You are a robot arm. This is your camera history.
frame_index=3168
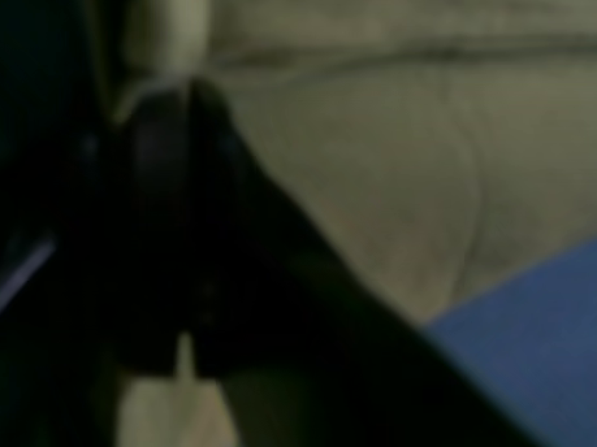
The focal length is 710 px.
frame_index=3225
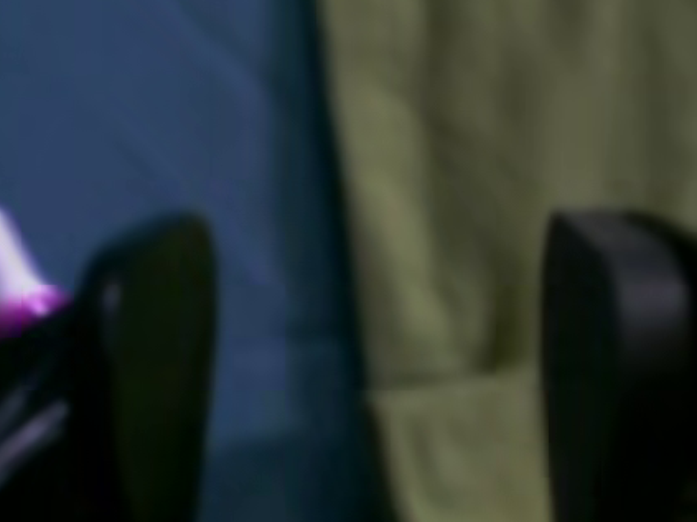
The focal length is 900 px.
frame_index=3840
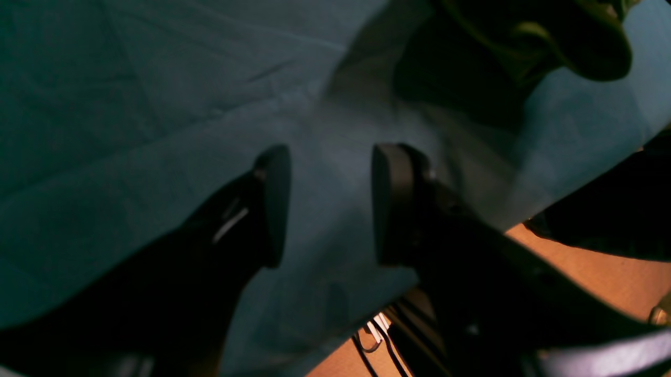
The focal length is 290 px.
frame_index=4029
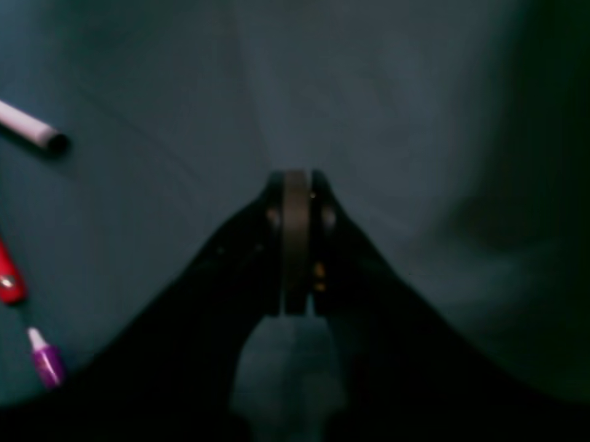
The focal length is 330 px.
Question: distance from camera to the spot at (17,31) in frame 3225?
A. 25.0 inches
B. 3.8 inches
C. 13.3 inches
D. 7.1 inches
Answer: D.

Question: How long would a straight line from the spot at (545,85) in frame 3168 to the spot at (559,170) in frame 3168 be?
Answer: 0.9 inches

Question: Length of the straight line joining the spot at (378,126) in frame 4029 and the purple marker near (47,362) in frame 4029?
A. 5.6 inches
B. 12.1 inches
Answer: B.

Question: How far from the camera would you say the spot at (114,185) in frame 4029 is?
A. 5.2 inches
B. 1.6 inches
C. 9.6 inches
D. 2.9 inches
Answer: C.

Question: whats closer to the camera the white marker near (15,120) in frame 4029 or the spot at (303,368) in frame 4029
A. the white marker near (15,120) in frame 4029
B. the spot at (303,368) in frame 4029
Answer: B.

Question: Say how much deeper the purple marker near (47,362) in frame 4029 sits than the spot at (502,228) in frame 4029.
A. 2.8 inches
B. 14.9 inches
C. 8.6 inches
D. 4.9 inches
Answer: D.

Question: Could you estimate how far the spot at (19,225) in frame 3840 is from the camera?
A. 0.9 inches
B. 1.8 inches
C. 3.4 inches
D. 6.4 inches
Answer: D.

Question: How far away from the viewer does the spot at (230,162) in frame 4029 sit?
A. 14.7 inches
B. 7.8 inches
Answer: B.

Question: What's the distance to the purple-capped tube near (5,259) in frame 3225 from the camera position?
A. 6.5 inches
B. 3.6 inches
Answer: A.

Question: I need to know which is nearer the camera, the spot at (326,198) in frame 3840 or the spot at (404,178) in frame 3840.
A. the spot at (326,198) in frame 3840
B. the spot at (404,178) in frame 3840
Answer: B.

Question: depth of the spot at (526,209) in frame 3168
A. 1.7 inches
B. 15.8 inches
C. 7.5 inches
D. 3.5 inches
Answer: C.

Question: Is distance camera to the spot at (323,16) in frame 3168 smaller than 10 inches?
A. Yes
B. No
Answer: A.

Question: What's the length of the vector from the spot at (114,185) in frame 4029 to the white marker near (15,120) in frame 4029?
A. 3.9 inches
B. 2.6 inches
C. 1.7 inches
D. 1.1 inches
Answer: A.

